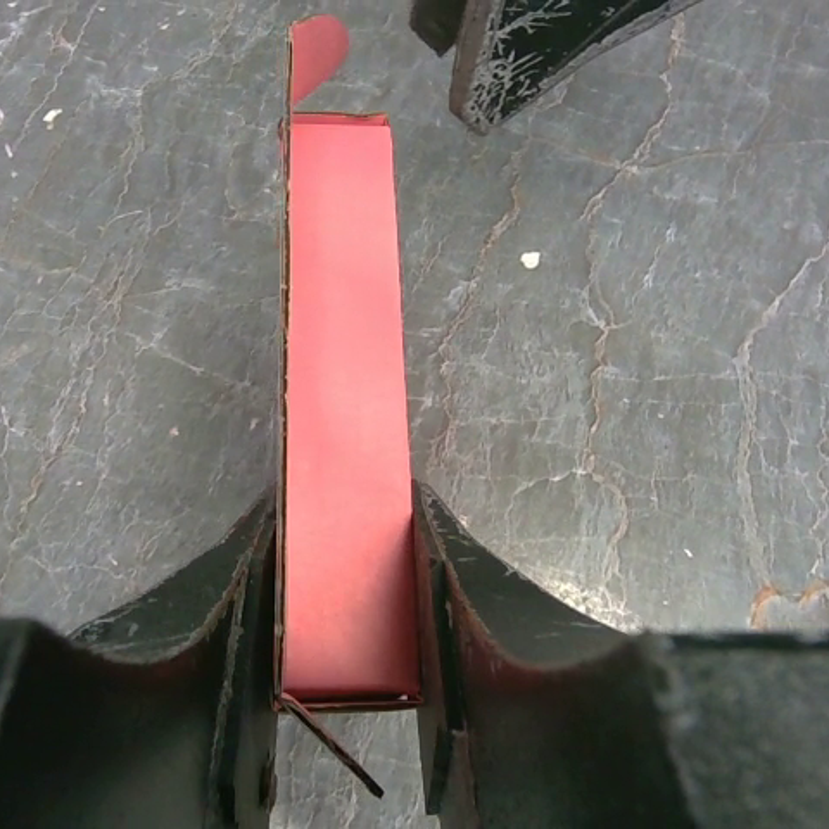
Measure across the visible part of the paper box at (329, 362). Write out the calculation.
True span ~ 2.3 cm
Opposite edges: (284, 362), (403, 362)
Span in the image = 403 - 284 = 119 px
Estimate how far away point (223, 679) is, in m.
0.065
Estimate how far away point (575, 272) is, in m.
0.236
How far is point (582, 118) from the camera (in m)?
0.262
